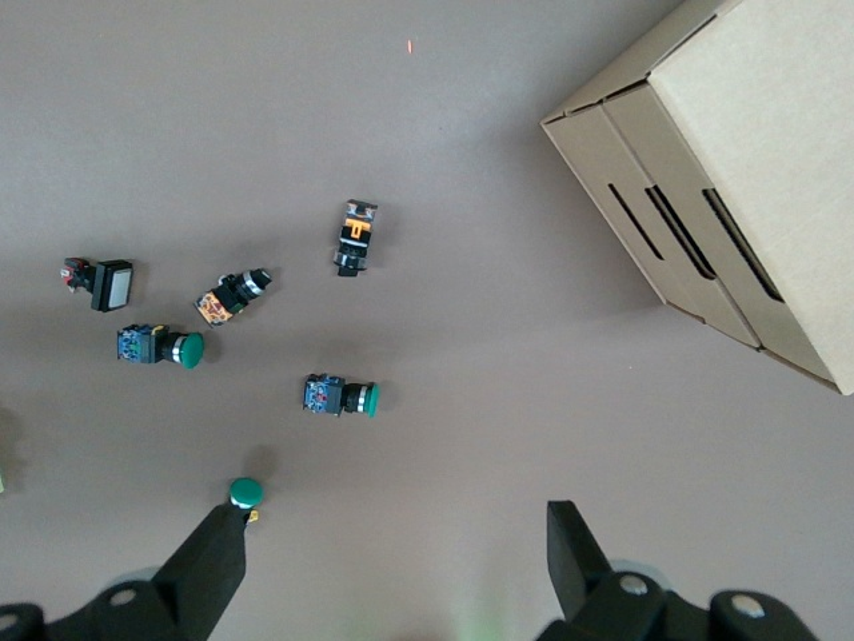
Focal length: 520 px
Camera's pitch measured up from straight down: 16 degrees
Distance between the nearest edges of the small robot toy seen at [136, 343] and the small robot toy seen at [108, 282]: 2.1 cm
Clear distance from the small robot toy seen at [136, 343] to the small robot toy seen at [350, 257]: 16.3 cm
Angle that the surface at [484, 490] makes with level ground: 0 degrees
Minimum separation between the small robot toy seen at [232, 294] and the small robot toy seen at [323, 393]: 10.0 cm
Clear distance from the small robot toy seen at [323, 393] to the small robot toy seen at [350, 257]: 11.4 cm
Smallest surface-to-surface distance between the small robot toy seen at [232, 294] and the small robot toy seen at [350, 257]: 7.1 cm
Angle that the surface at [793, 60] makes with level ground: 1 degree
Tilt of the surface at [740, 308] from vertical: 4 degrees
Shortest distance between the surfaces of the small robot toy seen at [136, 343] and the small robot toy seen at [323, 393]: 11.1 cm
